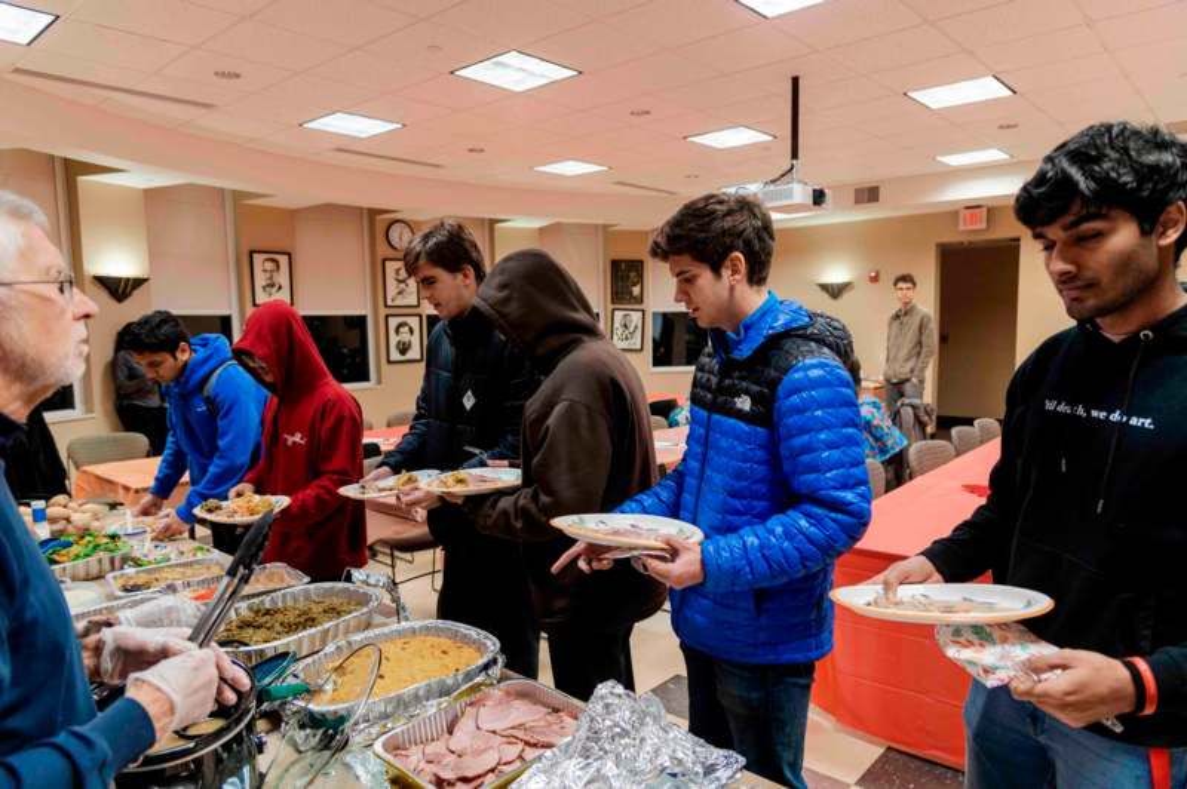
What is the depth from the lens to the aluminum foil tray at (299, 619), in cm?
148.3
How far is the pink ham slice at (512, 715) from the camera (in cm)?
115.3
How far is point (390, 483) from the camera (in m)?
1.97
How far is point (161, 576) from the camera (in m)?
1.82
